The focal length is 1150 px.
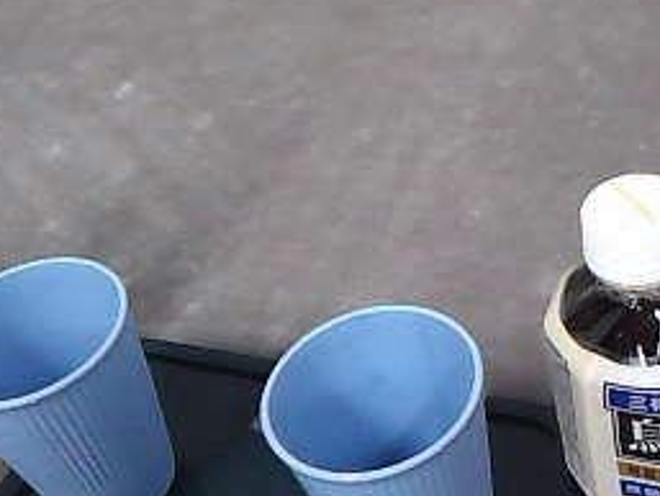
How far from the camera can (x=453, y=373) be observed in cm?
43.8

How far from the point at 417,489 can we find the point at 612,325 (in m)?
0.112

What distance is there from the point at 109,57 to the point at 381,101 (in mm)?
226

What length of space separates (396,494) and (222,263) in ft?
0.933

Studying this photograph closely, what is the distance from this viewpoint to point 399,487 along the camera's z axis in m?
0.399

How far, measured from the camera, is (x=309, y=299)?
24.53 inches

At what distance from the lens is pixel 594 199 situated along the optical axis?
32.1 centimetres

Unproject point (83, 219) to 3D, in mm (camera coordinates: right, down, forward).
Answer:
(-148, -17, 723)

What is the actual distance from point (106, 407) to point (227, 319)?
146 millimetres

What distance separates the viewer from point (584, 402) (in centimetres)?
33.6

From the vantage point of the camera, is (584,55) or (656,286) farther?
(584,55)

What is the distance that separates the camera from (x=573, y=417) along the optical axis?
1.146 ft

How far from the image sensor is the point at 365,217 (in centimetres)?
66.2

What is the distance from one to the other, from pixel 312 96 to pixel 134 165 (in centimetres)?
12.1

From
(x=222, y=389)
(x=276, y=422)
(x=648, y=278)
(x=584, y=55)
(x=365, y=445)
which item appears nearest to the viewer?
(x=648, y=278)

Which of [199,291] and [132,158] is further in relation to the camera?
[132,158]

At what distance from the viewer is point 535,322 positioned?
1.868ft

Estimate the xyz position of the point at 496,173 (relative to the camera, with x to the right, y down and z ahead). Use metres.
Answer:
(0.096, -0.043, 0.660)

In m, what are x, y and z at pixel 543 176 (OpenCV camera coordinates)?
(0.120, -0.041, 0.648)

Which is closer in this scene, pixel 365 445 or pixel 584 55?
pixel 365 445

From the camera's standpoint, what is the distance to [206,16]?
34.02 inches

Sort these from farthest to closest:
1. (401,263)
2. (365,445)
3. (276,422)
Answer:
(401,263) > (365,445) > (276,422)

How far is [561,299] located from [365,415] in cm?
15.1
